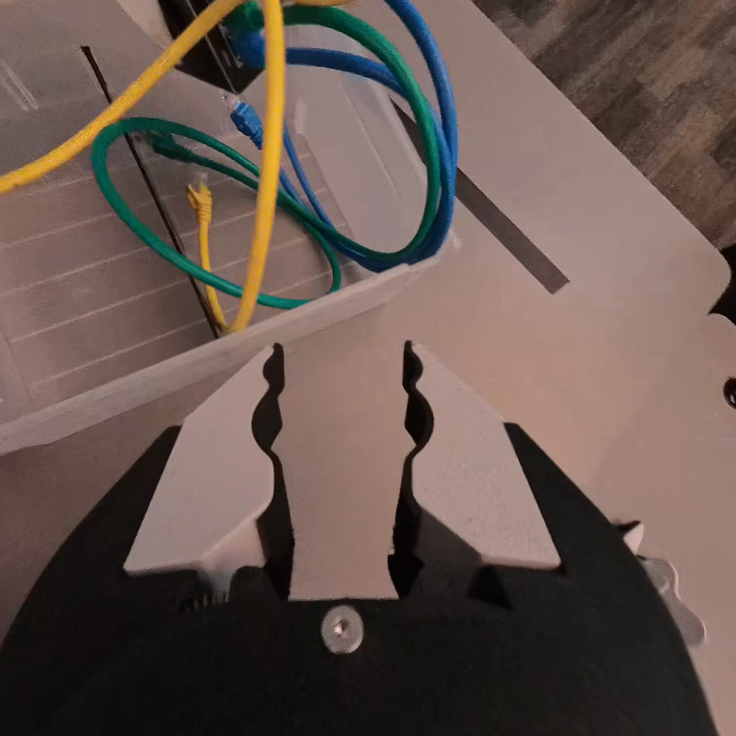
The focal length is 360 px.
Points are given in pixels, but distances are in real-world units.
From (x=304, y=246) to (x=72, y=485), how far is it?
23.9 cm

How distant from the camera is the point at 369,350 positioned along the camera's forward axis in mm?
294

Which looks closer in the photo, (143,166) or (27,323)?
(27,323)

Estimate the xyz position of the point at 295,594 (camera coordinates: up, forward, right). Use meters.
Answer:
(-0.161, 0.250, -0.052)

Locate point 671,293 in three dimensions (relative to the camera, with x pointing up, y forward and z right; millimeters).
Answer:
(71, 371, 293)

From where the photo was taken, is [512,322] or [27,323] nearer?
[27,323]

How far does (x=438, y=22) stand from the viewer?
1.223 feet

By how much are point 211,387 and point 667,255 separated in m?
0.444

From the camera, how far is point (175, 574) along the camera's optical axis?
0.059 m

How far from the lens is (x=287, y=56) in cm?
19.3

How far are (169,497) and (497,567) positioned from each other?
6.4 cm

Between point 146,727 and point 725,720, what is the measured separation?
51.6 centimetres

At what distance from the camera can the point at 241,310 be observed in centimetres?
16.6

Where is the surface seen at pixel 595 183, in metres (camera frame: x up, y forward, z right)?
(0.181, 0.377, 0.223)

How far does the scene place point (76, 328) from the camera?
0.810 feet

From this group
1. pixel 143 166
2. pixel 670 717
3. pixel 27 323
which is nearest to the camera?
pixel 670 717

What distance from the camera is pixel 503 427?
0.095m

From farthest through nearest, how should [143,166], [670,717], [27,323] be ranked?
[143,166] → [27,323] → [670,717]

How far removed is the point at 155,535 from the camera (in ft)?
0.211

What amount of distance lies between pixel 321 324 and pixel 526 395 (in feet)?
0.607

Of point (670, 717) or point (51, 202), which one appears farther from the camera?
point (51, 202)

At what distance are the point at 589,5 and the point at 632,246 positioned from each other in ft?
6.046

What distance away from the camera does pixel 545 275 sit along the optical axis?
344 millimetres
